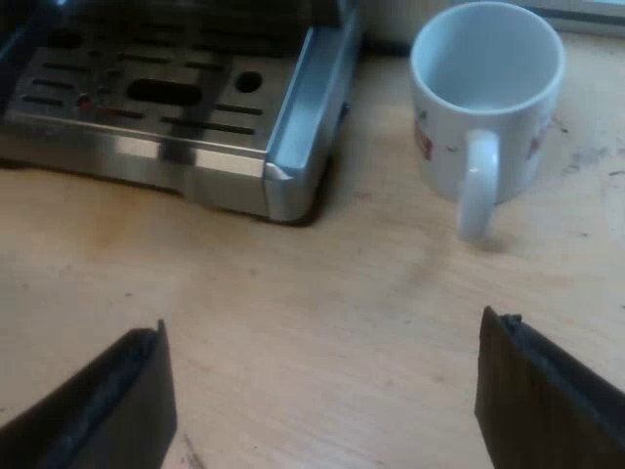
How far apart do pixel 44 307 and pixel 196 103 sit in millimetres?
174

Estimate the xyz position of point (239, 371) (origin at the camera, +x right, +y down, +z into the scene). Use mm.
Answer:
(-50, 78, 369)

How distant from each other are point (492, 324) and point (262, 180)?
27.2 centimetres

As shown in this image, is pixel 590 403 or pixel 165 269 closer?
pixel 590 403

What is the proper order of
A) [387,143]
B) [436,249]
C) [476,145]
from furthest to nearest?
[387,143] → [436,249] → [476,145]

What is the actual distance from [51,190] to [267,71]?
0.632 ft

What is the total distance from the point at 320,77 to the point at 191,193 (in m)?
0.117

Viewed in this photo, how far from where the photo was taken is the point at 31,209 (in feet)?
1.479

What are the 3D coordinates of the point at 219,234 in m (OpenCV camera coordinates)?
(-0.071, -0.008, 0.416)

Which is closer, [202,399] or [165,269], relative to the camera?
[202,399]

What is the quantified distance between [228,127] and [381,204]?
114 mm

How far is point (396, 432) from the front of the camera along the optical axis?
13.36 inches

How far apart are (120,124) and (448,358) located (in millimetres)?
260

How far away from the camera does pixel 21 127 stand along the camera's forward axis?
0.417 m

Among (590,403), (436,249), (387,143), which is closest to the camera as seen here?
(590,403)

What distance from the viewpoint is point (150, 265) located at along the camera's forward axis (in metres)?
0.413

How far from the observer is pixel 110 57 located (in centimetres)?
43.0

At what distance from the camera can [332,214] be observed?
16.09 inches

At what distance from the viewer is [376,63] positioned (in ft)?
1.519

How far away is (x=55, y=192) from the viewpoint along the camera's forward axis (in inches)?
17.90

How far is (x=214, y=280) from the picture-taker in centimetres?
40.0

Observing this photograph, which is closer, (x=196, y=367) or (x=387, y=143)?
(x=196, y=367)

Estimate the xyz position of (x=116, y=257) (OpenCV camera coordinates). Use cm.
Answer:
(-14.3, 0.9, 42.0)
